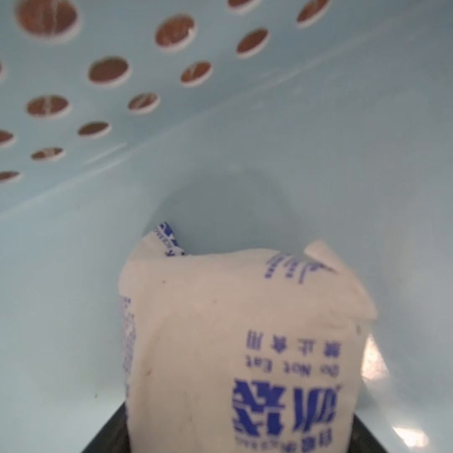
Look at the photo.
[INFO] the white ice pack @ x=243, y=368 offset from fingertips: 0 cm to the right, 4 cm up, 2 cm back
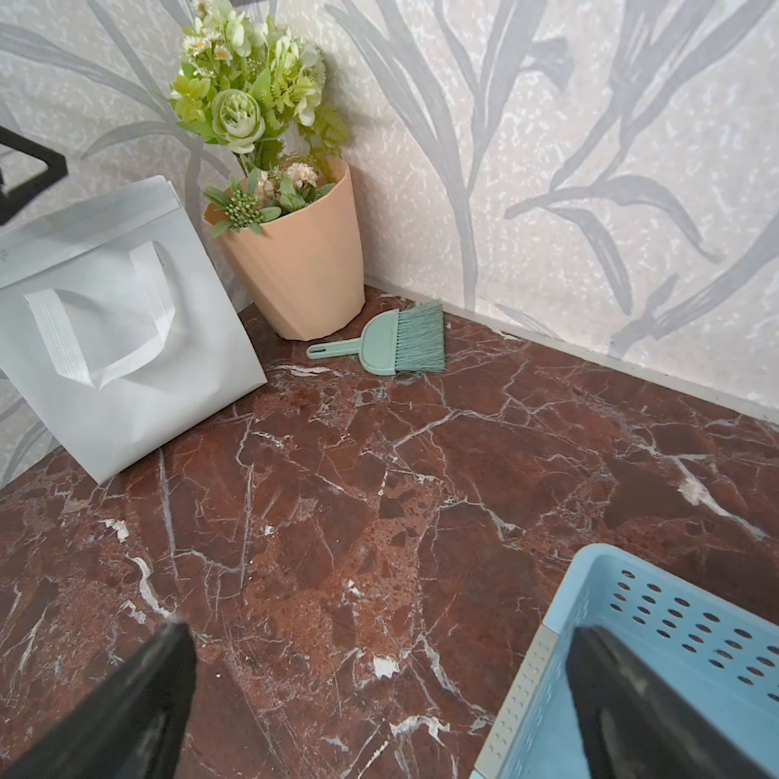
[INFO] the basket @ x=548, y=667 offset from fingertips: 10 cm to the right, 16 cm down, 10 cm forward
